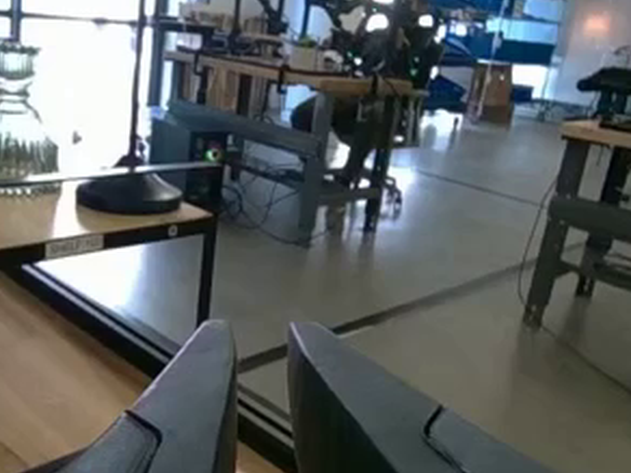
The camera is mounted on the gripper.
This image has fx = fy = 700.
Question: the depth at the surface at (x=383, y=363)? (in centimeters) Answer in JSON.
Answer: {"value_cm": 253.7}

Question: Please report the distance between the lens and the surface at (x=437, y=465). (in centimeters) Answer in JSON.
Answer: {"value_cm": 6.7}

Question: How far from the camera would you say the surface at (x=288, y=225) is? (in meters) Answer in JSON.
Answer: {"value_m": 3.765}

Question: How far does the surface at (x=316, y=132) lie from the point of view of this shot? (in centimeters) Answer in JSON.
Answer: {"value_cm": 355.9}

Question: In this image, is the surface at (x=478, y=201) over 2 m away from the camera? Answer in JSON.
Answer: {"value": true}

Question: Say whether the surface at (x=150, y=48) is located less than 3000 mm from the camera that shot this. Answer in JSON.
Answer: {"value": false}

